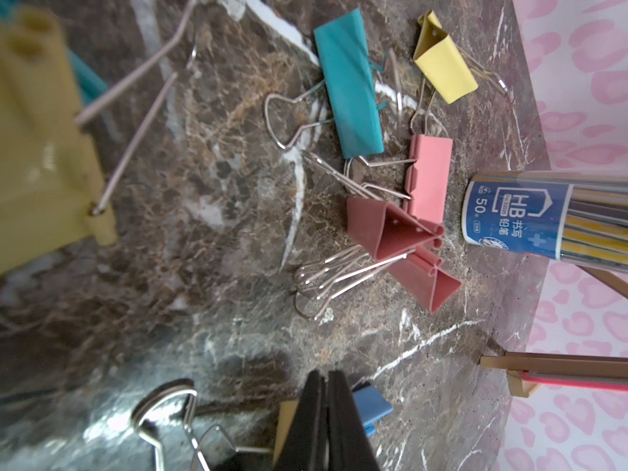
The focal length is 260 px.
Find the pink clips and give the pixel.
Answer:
(399, 236)

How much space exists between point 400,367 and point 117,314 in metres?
0.197

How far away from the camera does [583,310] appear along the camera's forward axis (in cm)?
63.0

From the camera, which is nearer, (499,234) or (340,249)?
(340,249)

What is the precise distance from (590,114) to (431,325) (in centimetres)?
41.0

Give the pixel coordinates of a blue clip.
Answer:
(373, 405)

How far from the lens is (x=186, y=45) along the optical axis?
8.4 cm

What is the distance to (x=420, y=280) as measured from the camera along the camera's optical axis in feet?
0.379

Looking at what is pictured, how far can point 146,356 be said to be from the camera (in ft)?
0.301

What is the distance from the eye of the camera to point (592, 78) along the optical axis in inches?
12.55

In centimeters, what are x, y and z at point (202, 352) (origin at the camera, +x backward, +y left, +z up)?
(-10.4, 4.3, -4.2)

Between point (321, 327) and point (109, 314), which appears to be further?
point (321, 327)

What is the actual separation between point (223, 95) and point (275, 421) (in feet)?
0.455

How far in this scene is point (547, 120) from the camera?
1.327 ft

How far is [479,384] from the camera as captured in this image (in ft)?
1.259

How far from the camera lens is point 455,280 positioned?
12.0cm

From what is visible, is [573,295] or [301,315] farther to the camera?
[573,295]

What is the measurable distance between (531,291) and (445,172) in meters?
0.557

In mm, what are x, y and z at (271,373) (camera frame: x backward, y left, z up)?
(-127, 20, -61)
